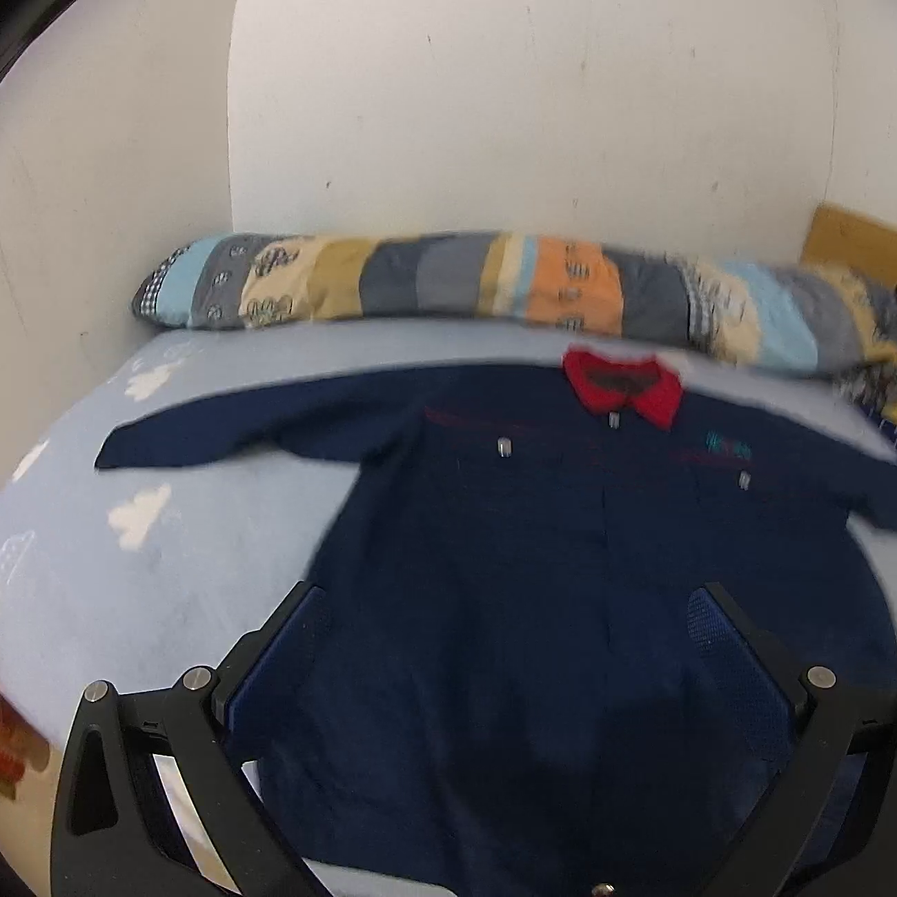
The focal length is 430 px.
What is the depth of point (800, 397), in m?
0.647
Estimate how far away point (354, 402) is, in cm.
48.6
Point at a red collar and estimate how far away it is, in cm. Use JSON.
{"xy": [660, 400], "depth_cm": 54.9}
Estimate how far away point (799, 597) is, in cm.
31.1
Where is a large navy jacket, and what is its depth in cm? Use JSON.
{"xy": [522, 708], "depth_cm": 24.2}
